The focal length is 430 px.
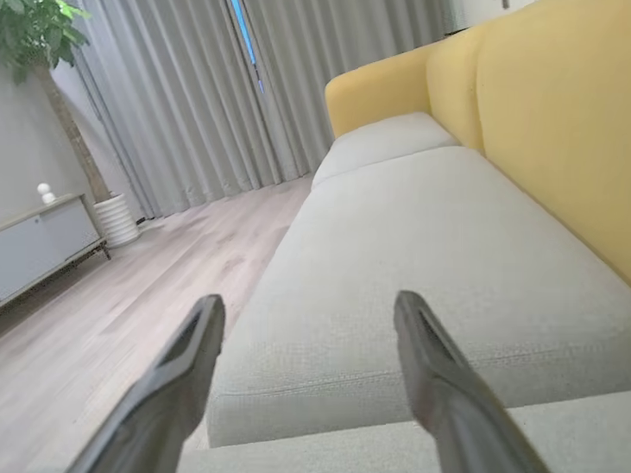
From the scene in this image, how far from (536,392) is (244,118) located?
11.269 ft

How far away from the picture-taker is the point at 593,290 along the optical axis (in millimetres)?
484

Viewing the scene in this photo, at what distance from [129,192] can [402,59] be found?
2.648m

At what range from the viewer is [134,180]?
12.658 feet

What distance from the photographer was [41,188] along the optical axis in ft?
9.041

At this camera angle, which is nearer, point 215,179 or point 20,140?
point 20,140

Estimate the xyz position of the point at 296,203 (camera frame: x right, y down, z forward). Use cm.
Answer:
(-12.6, -21.5, 281.5)

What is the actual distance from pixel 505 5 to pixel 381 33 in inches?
59.02

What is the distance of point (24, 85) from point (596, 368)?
3.708 meters

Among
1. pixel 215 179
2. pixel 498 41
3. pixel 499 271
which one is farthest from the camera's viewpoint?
pixel 215 179

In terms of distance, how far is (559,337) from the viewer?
1.439 ft

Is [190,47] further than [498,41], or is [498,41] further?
[190,47]

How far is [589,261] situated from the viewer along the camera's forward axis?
21.28 inches

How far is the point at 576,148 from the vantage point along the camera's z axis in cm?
65.2

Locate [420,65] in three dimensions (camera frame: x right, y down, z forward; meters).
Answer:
(0.576, -0.936, 2.424)

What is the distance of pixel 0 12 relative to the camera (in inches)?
101.37

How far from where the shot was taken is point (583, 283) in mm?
498

